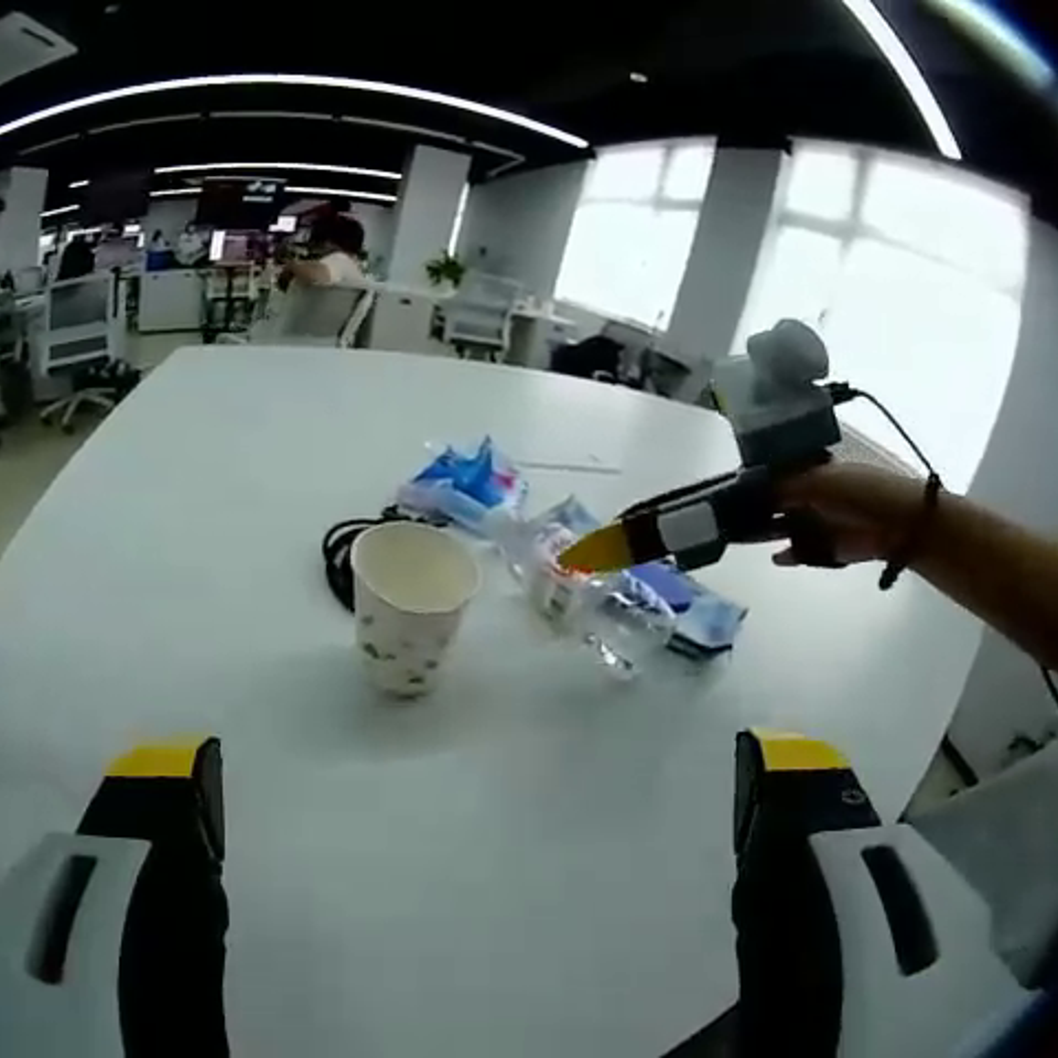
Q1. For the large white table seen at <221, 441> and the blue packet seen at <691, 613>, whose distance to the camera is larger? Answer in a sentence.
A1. Of the large white table seen at <221, 441> and the blue packet seen at <691, 613>, the one farther from the camera is the large white table.

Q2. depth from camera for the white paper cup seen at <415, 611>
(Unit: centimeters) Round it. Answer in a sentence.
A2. Measured from the camera, the white paper cup seen at <415, 611> is 21 centimeters away.

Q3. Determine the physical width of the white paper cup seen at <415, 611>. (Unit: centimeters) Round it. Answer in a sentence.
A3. To grasp the white paper cup seen at <415, 611>, the gripper must open about 6 centimeters.

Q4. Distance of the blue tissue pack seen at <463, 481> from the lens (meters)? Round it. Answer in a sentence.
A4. The camera sees the blue tissue pack seen at <463, 481> at a depth of 0.44 meters.

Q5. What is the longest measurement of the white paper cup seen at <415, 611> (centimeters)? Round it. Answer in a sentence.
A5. The actual length of the white paper cup seen at <415, 611> is close to 10 centimeters.

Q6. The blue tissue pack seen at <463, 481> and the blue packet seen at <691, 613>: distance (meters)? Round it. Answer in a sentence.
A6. A straight line from the blue tissue pack seen at <463, 481> to the blue packet seen at <691, 613> would be 0.24 meters long.

